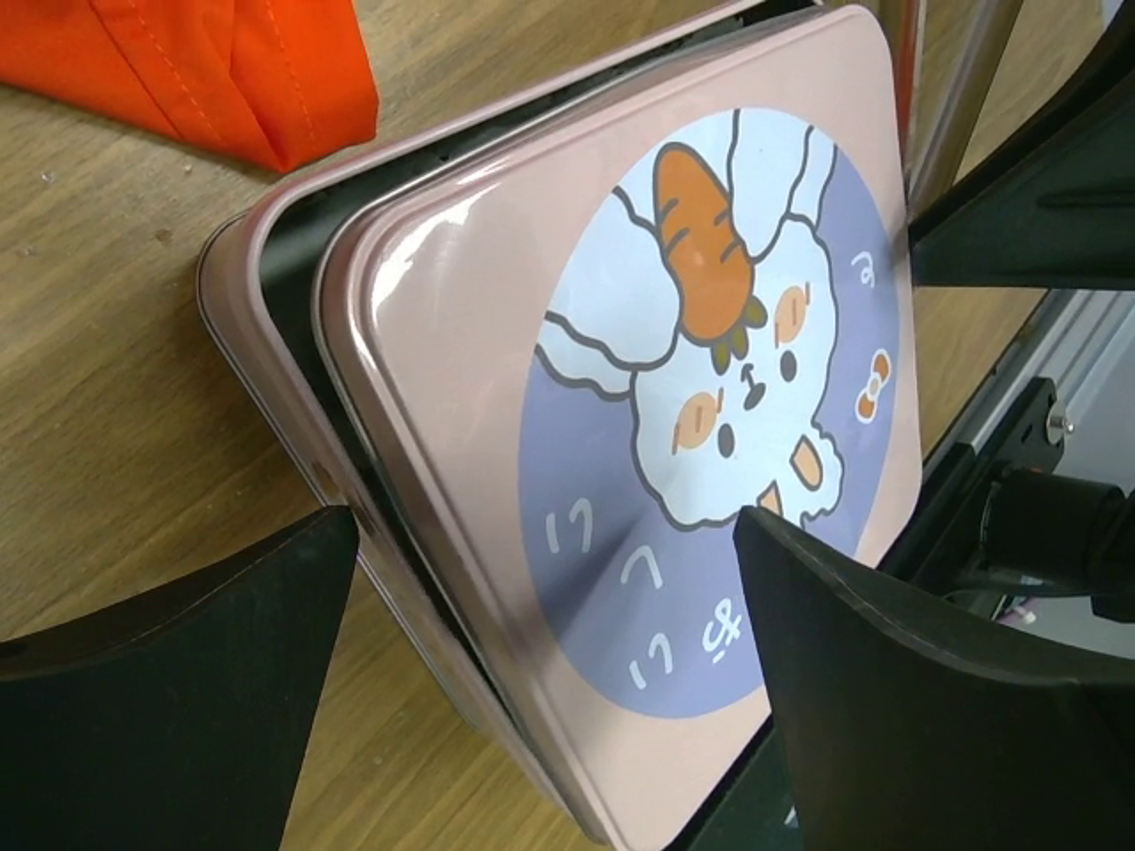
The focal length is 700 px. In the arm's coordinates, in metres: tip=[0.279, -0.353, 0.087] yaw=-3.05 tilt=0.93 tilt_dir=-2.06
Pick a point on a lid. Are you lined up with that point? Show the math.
Lid: at (628, 328)
Where the gripper would land, going straight down: (542, 521)
Gap right in the picture: about 0.022 m
Gap up in the picture: about 0.041 m
Picture right, in the arm's axes = (cos(yaw), sin(yaw)) = (cos(-3.05), sin(-3.05)) = (-0.996, -0.091)
Picture up, in the arm's axes = (-sin(yaw), cos(yaw)) = (0.091, -0.996)
Move = gap right * picture right + gap up * picture up = 0.022 * (-0.996, -0.091) + 0.041 * (0.091, -0.996) = (-0.018, -0.043) m
Target = tip + move = (0.279, -0.353) + (-0.018, -0.043) = (0.261, -0.396) m
Distance to move = sqrt((-0.018)^2 + (-0.043)^2) = 0.047 m
Lined up (within 0.02 m)? 0.047 >= 0.02, so no
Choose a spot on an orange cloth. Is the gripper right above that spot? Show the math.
Orange cloth: at (258, 80)
Where the gripper would land, going straight down: (542, 521)
Gap right in the picture: about -0.039 m
Gap up in the picture: about 0.098 m
Picture right, in the arm's axes = (cos(yaw), sin(yaw)) = (cos(-3.05), sin(-3.05)) = (-0.996, -0.091)
Picture up, in the arm's axes = (-sin(yaw), cos(yaw)) = (0.091, -0.996)
Move = gap right * picture right + gap up * picture up = -0.039 * (-0.996, -0.091) + 0.098 * (0.091, -0.996) = (0.048, -0.094) m
Target = tip + move = (0.279, -0.353) + (0.048, -0.094) = (0.327, -0.447) m
Distance to move = sqrt(0.048^2 + (-0.094)^2) = 0.106 m
Lined up (within 0.02 m)? 0.106 >= 0.02, so no
